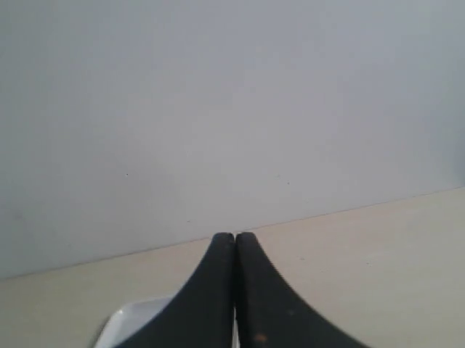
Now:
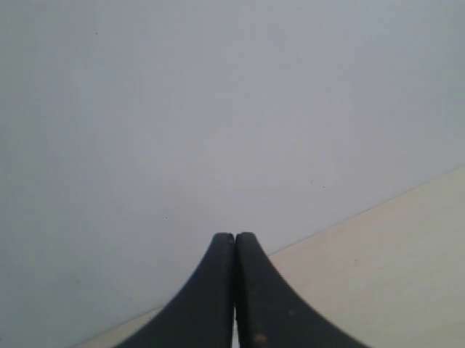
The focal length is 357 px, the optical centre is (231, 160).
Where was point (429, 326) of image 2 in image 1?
[357, 331]
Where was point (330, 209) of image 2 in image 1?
[290, 204]
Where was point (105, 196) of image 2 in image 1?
[70, 134]
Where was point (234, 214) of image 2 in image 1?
[197, 186]
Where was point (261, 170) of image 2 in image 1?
[235, 150]
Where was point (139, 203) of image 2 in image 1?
[103, 151]
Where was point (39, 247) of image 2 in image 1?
out of view
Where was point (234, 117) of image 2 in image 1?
[223, 90]
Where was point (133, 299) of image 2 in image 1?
[73, 244]
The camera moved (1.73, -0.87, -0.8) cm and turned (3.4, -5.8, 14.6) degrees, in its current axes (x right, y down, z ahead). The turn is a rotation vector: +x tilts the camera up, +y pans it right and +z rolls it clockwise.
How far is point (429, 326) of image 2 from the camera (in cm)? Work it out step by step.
In image 1: (357, 331)
Lens distortion: small
Corrected for the turn = (357, 331) rotated by (-3.4, 5.8, -14.6) degrees = (449, 321)
Shift in x = 449 − 429 = 20 px
Pixels from centre = 449 − 231 = 218 px
Depth = (focal length × move right − pixels from centre × move ahead) ÷ shift = (357 × 1.73 − 218 × (-0.8)) ÷ 20 = (617.61 − (-174.4)) ÷ 20 = 792.01 ÷ 20 = 39.6 cm
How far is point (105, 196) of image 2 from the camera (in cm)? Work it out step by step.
In image 1: (70, 134)
Lens distortion: small
Corrected for the turn = (70, 134) rotated by (-3.4, 5.8, -14.6) degrees = (113, 191)
Shift in x = 113 − 105 = 8 px, too small to triangulate
Depth ≈ 67.1 cm
